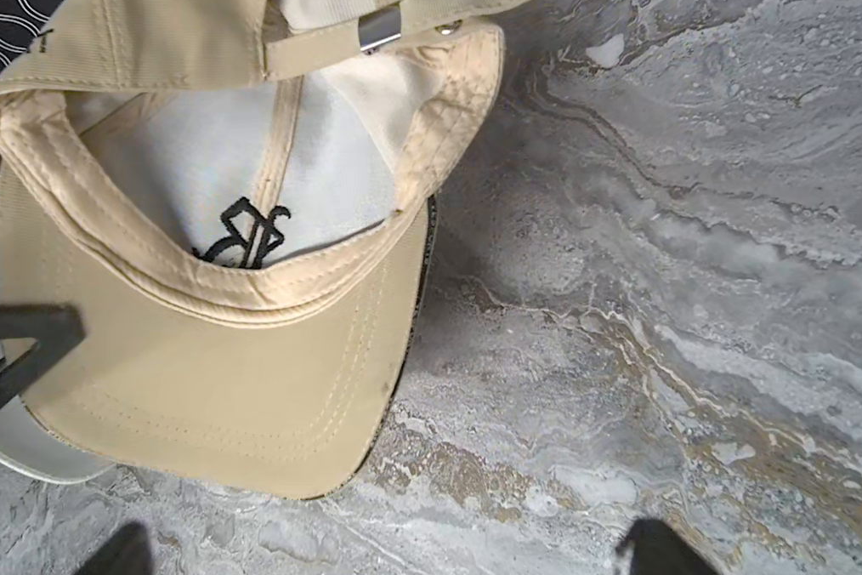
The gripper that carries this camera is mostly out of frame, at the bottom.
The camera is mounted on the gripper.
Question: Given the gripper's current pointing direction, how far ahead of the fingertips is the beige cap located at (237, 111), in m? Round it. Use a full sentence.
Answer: Counting only the direction the gripper points, the beige cap located at (237, 111) is ahead of the jaw tips by 0.22 m.

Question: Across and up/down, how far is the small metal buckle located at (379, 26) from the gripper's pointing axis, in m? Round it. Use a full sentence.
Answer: The in-plane displacement from the gripper axis to the small metal buckle located at (379, 26) amounts to 0.01 m to the left and 0.05 m up.

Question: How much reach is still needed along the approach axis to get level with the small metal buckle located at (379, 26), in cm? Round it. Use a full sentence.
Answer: The fingertips would draw even with the small metal buckle located at (379, 26) after a forward move of 18 cm.

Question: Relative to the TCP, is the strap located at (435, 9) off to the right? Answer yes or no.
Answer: Yes.

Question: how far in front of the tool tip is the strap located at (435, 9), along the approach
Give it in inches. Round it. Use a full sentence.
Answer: Ignoring sideways offset, the strap located at (435, 9) is ahead of the fingertips along the gripper's axis by 7 in.

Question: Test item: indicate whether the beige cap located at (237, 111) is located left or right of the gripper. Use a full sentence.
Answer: The lateral correction needed for the beige cap located at (237, 111) is to the left.

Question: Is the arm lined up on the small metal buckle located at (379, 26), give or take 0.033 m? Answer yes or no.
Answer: No.

